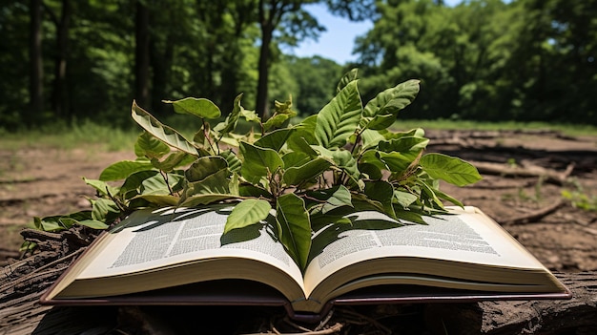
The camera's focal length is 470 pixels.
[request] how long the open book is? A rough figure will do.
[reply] roughly 40 centimeters
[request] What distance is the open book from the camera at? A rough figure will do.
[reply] roughly 37 centimeters
